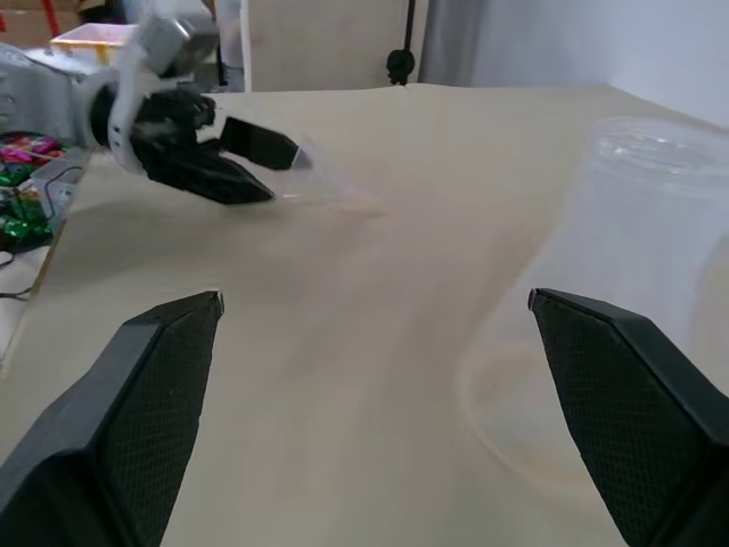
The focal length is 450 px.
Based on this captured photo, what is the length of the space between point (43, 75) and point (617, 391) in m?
0.353

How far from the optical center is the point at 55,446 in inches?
2.13

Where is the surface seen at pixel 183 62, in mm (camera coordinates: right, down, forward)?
(-110, -133, 279)

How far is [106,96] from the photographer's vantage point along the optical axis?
0.291m

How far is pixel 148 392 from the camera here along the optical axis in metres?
0.066

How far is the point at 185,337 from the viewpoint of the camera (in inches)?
3.16

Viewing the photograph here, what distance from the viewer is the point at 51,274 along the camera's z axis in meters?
0.272

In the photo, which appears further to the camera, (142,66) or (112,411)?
(142,66)

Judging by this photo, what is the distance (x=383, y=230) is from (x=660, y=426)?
270 mm

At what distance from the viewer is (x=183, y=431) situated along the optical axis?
0.257 ft

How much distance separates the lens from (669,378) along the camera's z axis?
0.063m

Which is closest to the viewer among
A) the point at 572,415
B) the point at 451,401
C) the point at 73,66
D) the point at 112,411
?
the point at 112,411

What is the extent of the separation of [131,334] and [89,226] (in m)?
0.294

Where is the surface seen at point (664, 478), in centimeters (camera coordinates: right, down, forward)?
(4.2, 2.8, 6.1)

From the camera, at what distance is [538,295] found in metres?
0.101
